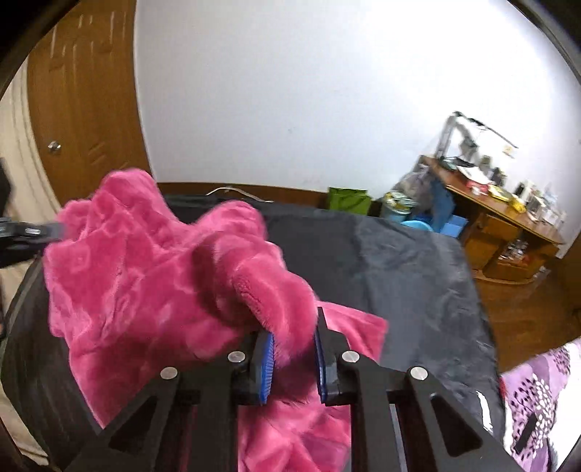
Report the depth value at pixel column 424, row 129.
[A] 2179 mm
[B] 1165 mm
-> [B] 1165 mm
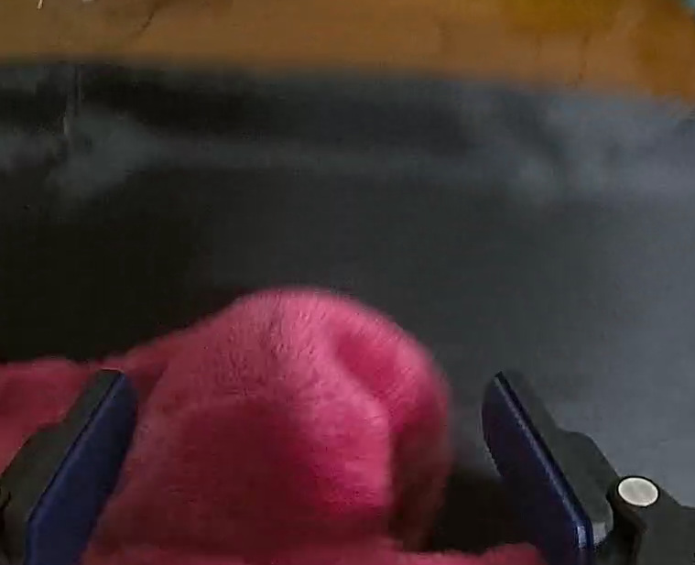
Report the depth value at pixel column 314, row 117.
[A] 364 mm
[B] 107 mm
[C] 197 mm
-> [C] 197 mm
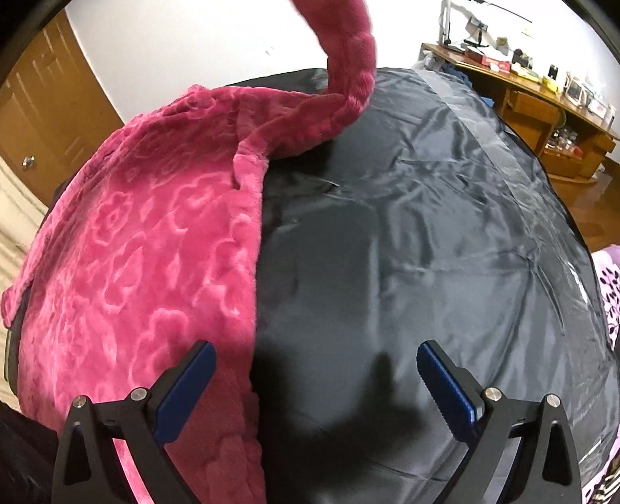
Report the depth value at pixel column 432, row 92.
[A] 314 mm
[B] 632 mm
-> [A] 314 mm
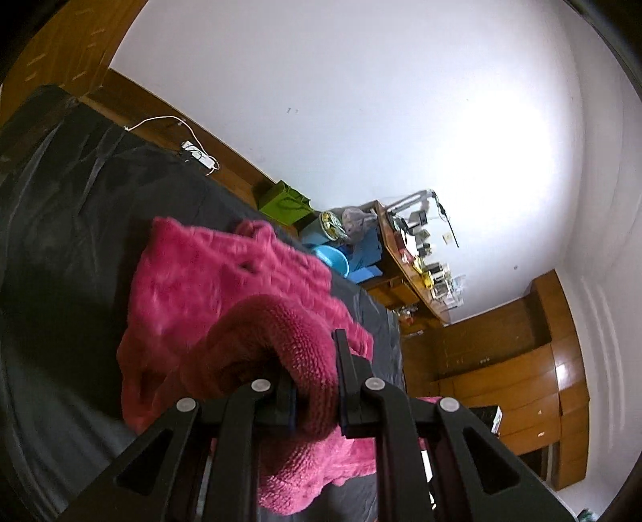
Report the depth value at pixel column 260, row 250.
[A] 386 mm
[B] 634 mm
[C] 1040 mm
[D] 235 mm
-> [A] 386 mm
